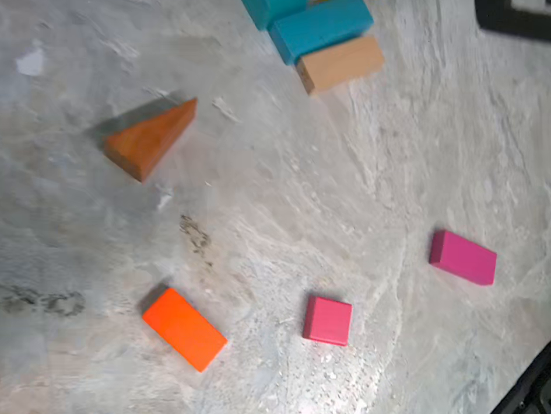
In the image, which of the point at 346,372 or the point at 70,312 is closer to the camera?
the point at 70,312

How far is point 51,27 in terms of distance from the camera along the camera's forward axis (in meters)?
0.28

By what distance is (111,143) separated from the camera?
0.813 ft

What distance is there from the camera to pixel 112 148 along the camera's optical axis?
249 mm

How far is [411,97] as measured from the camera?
0.36 meters

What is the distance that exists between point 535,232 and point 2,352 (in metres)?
0.44

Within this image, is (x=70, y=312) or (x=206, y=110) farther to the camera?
(x=206, y=110)

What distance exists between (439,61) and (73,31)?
30.3 centimetres

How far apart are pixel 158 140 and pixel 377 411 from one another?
0.783 ft

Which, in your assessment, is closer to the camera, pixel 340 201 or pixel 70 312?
pixel 70 312

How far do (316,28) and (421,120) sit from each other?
0.395 feet

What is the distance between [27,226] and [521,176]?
418 millimetres

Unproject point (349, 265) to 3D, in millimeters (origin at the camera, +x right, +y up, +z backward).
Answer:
(60, -45, -304)

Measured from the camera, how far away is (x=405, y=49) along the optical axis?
0.36 metres

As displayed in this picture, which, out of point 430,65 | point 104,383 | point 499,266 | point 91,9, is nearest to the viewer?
point 104,383

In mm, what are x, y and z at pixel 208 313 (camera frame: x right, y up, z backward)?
(-44, -68, -268)

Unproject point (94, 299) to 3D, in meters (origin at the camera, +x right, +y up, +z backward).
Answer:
(-0.110, -0.054, -0.252)

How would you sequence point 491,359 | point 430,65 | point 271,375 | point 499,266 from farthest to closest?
point 430,65 → point 499,266 → point 491,359 → point 271,375

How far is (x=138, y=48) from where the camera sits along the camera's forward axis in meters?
0.29

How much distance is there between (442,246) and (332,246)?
0.10 metres

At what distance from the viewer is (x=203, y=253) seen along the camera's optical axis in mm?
276

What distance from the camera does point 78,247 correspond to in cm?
25.7

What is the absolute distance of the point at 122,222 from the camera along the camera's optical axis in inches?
10.50
